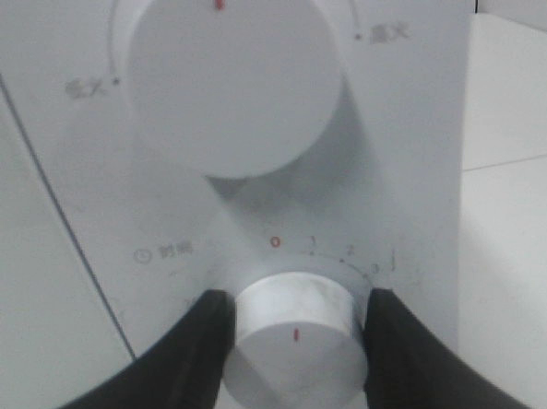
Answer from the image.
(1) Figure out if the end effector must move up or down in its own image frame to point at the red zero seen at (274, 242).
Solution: up
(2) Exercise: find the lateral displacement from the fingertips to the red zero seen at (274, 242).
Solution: left: 0.5 centimeters
